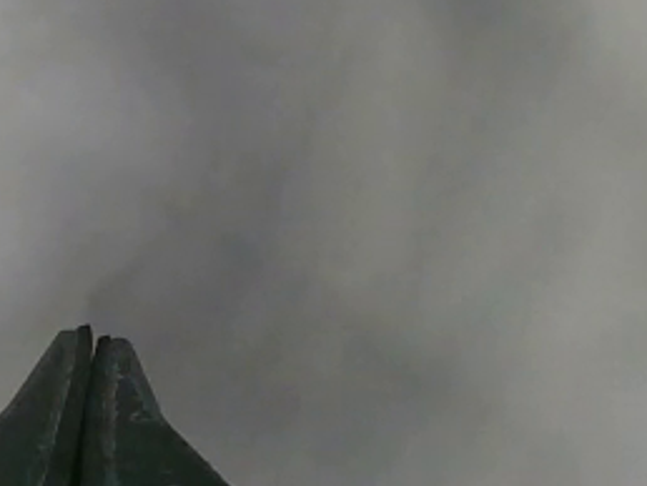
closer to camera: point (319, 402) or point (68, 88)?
Point (68, 88)
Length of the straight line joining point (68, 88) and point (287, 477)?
0.080 m
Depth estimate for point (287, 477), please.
0.172 m
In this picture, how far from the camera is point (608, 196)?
0.154 m
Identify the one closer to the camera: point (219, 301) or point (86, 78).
Point (86, 78)
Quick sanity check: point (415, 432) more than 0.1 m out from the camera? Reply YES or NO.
YES
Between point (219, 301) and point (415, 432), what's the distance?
0.044 m
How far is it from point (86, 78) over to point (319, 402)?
0.068 m
